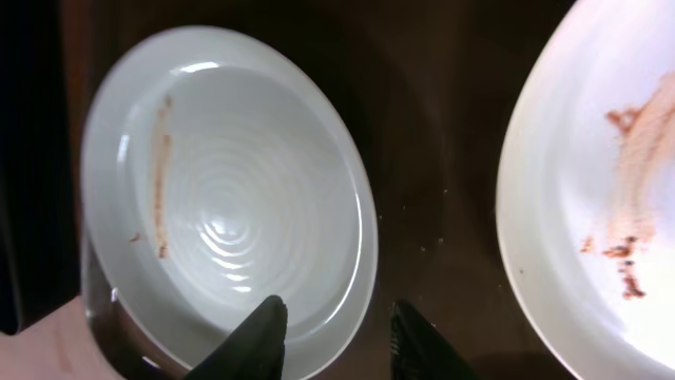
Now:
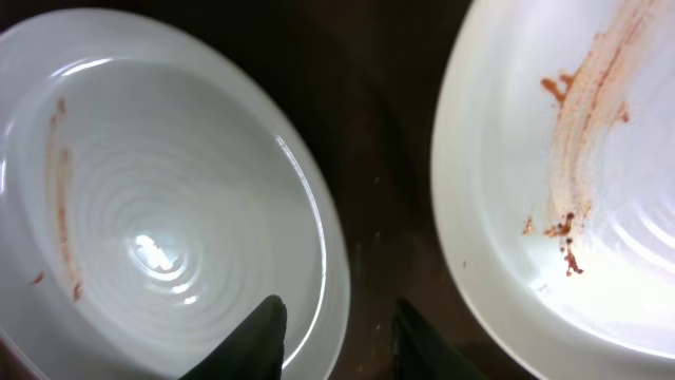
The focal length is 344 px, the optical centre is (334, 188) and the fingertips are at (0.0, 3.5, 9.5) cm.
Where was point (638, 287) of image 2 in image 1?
out of view
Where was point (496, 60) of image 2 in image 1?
[563, 94]
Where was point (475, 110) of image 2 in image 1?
[540, 136]
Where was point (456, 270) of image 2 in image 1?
[512, 276]
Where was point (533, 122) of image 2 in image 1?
[596, 151]
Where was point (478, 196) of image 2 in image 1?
[538, 213]
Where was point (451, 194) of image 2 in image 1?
[513, 208]
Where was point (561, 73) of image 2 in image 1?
[628, 107]
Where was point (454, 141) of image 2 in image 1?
[519, 162]
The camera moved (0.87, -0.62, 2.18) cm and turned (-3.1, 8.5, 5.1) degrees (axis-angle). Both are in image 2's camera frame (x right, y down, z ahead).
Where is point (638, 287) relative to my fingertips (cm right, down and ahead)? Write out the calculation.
Match in image 1: out of view, so can't triangulate
Estimated depth ~ 11.5 cm
Right of the camera ~ 10.3 cm
Down from the camera ~ 3.4 cm
Offset = (right, down, depth) - fingertips = (10.3, 3.4, 11.5) - (0.0, 3.5, 9.5) = (10.3, -0.1, 2.0) cm
Between the fingers? no
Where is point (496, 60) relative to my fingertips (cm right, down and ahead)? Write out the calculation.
Match in image 1: (563, 94)
Lens distortion: small
Without the rotation = (563, 94) rotated by (3.1, -8.5, -5.1) degrees = (490, 65)
Shift in x = 490 - 496 = -6 px, too small to triangulate
Estimated depth ~ 9.3 cm
Right of the camera = (x - centre x) * depth / focal length = (496 - 334) * 9.3 / 344 = 4.4 cm
Down from the camera = (y - centre y) * depth / focal length = (60 - 188) * 9.3 / 344 = -3.5 cm
Offset = (right, down, depth) - fingertips = (4.4, -3.5, 9.3) - (0.0, 3.5, 9.5) = (4.4, -7.0, -0.2) cm
Between the fingers? no
